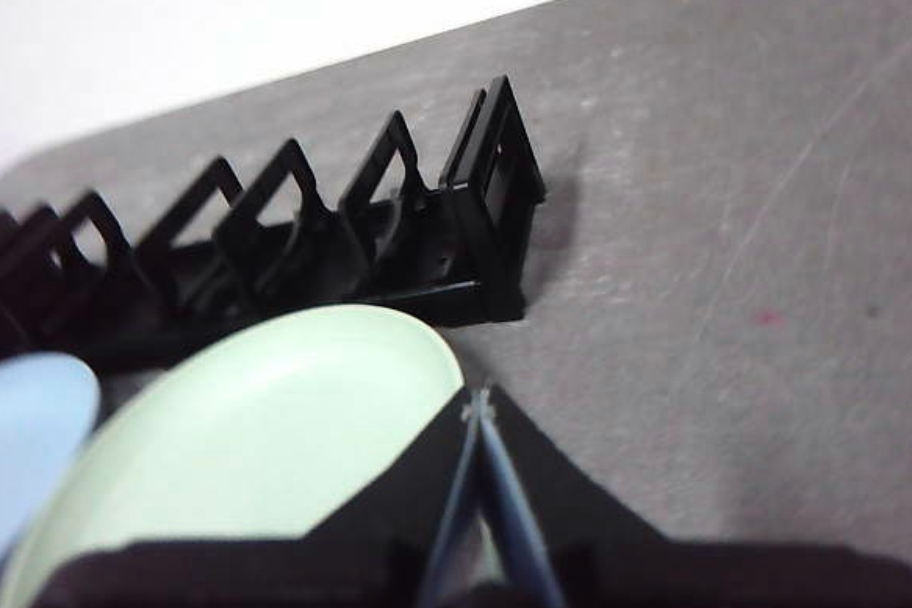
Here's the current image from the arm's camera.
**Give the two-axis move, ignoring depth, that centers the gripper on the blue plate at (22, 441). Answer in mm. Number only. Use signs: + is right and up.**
-262, -168

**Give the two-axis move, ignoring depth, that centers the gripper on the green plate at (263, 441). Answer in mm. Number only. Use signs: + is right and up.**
-102, -124

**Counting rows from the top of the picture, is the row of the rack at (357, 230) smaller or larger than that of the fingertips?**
smaller

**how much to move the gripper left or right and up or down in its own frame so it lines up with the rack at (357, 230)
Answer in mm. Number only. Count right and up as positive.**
-60, -35

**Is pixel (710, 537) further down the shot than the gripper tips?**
yes

